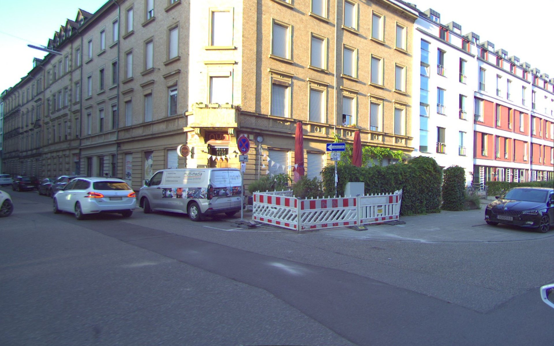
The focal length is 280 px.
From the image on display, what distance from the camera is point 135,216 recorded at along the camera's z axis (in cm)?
1070

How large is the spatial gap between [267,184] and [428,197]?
776cm

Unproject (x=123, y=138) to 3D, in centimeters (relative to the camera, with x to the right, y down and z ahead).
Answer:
(-1172, -267, 2142)

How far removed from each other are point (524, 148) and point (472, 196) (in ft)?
99.3

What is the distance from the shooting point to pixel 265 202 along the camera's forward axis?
31.0 ft

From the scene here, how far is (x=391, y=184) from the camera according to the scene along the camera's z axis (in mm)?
12220

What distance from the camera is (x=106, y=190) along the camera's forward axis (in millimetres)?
9581

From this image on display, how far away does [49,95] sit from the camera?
111ft

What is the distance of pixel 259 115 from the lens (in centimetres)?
1685

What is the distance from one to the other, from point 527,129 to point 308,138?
36.8 meters

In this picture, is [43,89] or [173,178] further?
[43,89]

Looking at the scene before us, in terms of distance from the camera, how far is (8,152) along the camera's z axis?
49706 mm

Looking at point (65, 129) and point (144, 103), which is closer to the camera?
point (144, 103)

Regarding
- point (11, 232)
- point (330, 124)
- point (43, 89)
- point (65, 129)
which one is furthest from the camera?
point (43, 89)

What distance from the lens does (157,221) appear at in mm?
9843

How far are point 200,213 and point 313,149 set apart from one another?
10.7 metres

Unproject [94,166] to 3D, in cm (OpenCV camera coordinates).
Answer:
(-1678, -71, 2576)

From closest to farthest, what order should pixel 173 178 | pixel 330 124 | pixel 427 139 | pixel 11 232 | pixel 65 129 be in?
pixel 11 232
pixel 173 178
pixel 330 124
pixel 427 139
pixel 65 129

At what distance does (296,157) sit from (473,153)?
25.9m

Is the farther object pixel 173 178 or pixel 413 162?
pixel 413 162

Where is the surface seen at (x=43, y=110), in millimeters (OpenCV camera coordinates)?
(-29638, -7784, 35778)

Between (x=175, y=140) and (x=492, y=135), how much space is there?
35.0m

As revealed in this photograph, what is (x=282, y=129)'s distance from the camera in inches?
693
